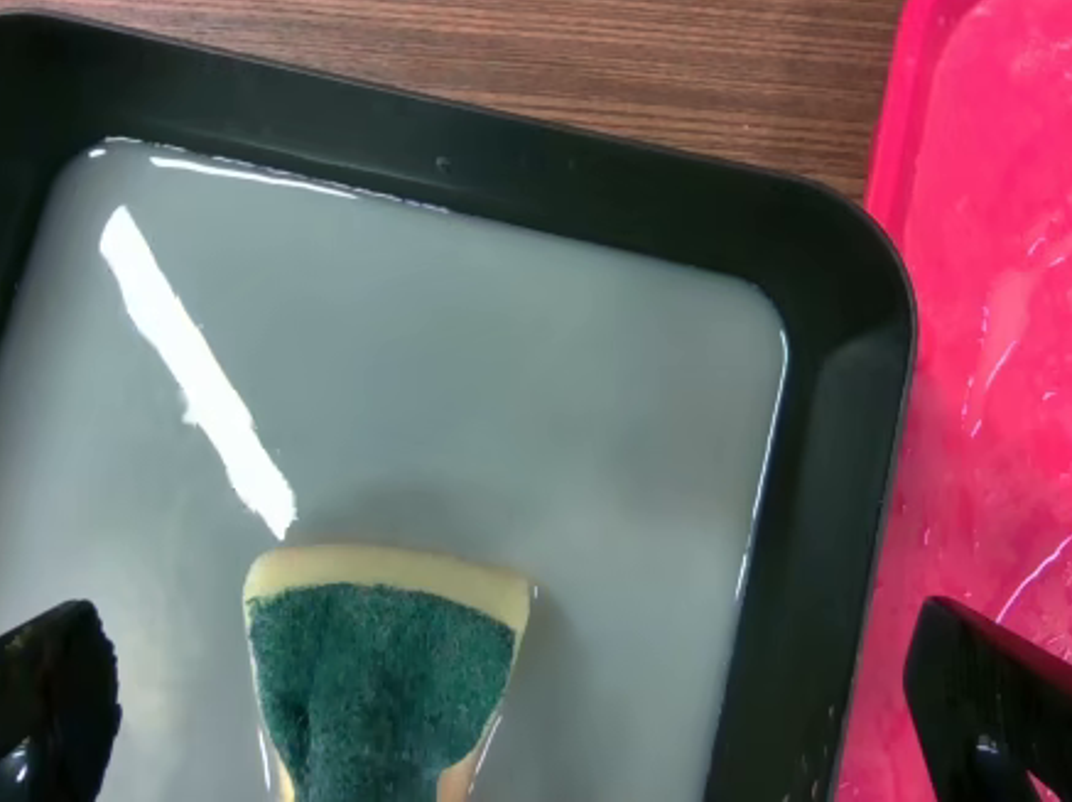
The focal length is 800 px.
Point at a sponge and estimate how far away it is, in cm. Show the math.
Pixel: (388, 626)
Edges: (256, 673), (509, 673)
Size in the image = 509 - 256 = 253 px
Physical size ≈ 4.5 cm
Distance from the camera = focal length × physical size / size in the image = 800 × 4.5 / 253 = 14.2 cm
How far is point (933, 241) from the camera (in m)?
0.176
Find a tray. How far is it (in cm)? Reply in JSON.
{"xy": [38, 82], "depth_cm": 16.2}
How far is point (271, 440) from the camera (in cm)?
17.3
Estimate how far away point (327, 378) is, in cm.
17.4
